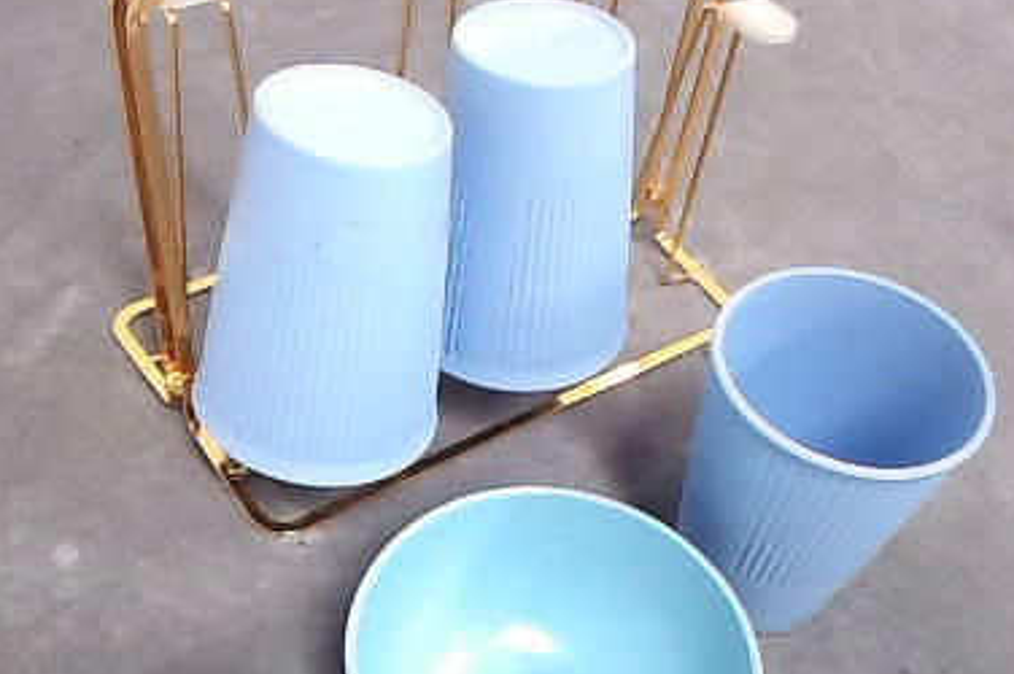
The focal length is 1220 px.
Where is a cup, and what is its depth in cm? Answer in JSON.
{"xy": [316, 392], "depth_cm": 37.0}
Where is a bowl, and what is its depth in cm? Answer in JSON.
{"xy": [543, 624], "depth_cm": 40.2}
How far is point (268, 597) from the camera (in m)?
0.419
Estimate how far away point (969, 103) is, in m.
0.638
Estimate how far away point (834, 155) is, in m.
0.601
